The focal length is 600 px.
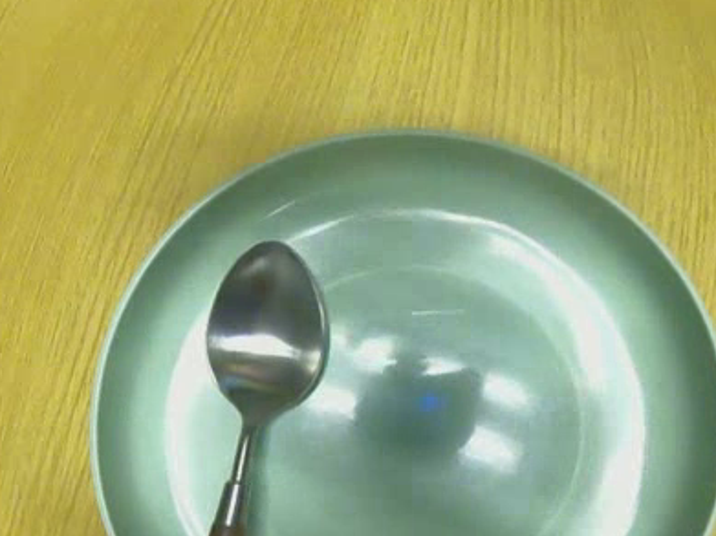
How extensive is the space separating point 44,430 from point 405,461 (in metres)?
0.145

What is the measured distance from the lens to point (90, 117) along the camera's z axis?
260 mm

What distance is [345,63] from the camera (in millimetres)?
250

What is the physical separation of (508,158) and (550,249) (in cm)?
3.7

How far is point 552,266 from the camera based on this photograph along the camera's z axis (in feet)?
0.653

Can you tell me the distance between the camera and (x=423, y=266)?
8.09 inches

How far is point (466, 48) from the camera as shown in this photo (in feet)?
0.806

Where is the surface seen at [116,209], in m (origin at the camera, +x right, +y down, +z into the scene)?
(-0.098, -0.032, 0.240)

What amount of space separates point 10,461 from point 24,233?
119 millimetres

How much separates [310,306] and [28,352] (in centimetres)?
12.5

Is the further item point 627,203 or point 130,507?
point 627,203

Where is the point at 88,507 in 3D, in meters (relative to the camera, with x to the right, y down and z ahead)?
(-0.103, 0.105, 0.198)

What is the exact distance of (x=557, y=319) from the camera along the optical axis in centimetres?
19.5

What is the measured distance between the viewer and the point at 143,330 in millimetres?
193

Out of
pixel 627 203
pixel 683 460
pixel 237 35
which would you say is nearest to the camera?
pixel 683 460

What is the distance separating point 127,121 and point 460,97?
143 millimetres

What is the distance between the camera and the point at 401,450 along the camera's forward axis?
18.7cm

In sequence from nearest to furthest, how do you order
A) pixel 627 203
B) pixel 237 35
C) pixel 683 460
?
pixel 683 460, pixel 627 203, pixel 237 35

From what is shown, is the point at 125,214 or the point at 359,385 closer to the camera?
the point at 359,385

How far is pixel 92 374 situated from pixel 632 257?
206 millimetres

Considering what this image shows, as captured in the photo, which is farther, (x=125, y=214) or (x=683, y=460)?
(x=125, y=214)

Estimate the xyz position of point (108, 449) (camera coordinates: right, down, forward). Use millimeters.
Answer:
(-83, 68, 178)

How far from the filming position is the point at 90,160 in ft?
0.822
